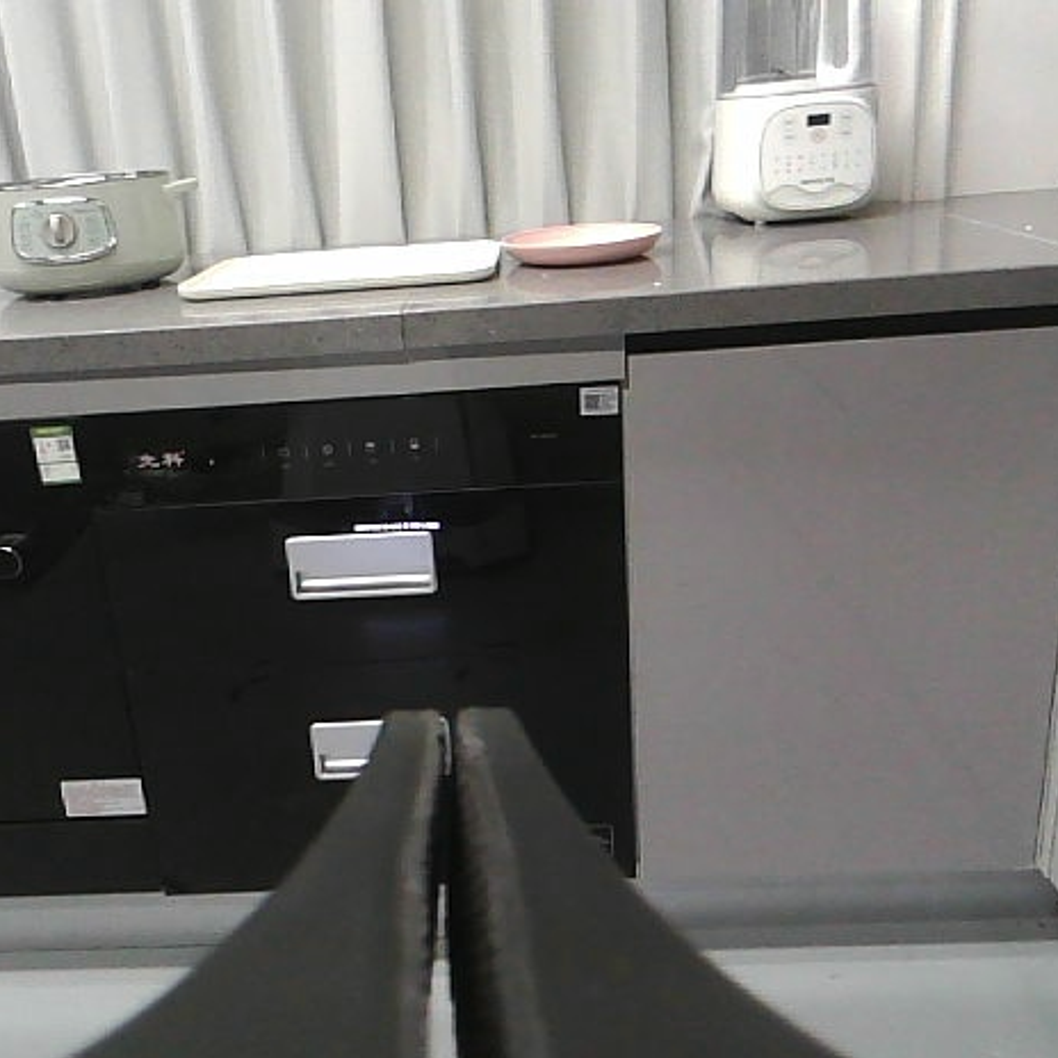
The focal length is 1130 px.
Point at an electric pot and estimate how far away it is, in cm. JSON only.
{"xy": [69, 233], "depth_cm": 135.2}
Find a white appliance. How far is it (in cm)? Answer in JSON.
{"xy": [799, 92], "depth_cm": 146.3}
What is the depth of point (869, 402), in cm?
116.1
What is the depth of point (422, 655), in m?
1.30
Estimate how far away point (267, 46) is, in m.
1.66
